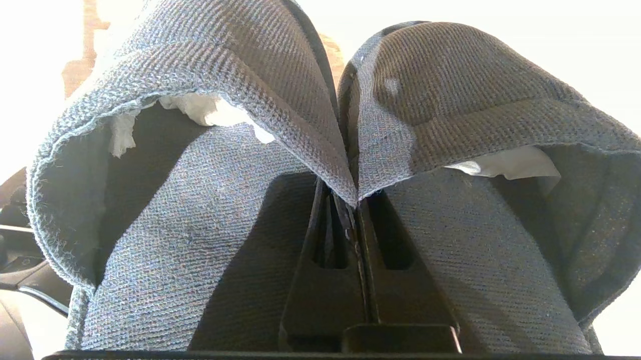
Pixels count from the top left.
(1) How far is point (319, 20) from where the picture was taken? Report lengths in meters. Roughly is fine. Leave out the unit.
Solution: 0.37
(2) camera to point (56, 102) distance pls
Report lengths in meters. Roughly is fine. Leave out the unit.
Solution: 0.43
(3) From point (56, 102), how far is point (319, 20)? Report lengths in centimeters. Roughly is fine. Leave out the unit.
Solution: 36
